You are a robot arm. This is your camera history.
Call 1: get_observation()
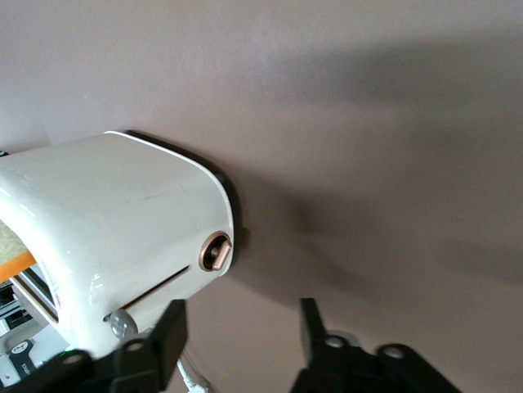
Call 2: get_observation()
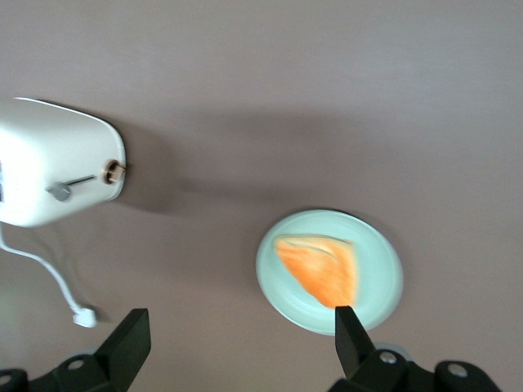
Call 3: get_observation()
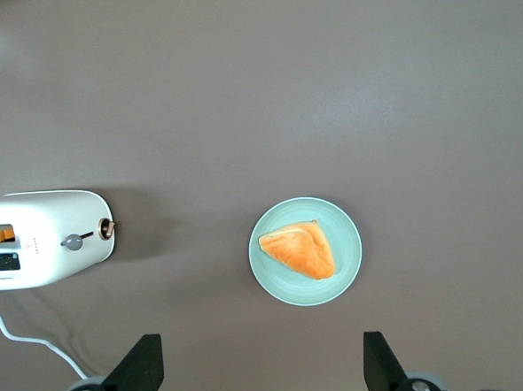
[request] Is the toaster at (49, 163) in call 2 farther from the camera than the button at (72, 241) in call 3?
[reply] no
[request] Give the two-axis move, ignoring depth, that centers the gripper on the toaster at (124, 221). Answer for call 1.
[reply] left by 9 cm, then up by 3 cm
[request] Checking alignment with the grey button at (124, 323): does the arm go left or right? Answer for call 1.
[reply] left
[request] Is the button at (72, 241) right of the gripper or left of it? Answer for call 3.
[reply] left
